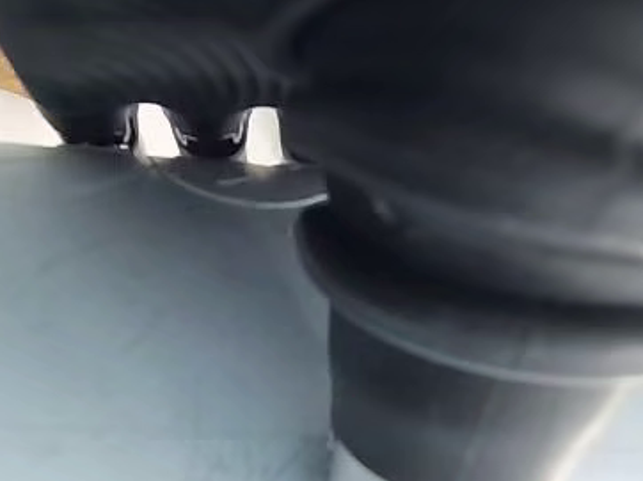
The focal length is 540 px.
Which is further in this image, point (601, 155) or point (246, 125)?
point (246, 125)

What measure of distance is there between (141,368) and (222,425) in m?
0.015

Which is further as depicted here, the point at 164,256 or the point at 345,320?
the point at 164,256

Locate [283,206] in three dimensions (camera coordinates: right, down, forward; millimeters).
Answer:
(-6, -5, 90)

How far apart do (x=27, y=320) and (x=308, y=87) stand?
0.054 meters

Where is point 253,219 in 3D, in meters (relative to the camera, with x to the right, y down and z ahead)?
(-0.011, -0.003, 0.088)

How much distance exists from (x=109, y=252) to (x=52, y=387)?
0.022 metres

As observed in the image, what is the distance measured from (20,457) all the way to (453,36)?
77 millimetres

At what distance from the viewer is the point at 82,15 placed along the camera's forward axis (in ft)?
0.217

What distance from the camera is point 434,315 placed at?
5.3 cm

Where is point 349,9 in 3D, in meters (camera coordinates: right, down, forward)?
(0.003, -0.021, 0.054)

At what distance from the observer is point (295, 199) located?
0.091 metres

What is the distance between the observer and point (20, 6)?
65mm

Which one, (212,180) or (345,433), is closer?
(345,433)

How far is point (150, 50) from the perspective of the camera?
0.236 feet

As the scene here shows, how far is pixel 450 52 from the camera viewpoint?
4.9cm

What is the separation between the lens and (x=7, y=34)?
0.229ft

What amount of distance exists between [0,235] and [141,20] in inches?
1.62

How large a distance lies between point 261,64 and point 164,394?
0.048 metres

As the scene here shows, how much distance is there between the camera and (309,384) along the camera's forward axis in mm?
79

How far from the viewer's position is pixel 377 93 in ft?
0.172

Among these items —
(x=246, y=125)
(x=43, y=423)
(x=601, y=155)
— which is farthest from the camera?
(x=246, y=125)

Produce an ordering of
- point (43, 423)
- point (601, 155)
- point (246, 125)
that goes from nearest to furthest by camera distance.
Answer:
1. point (601, 155)
2. point (43, 423)
3. point (246, 125)
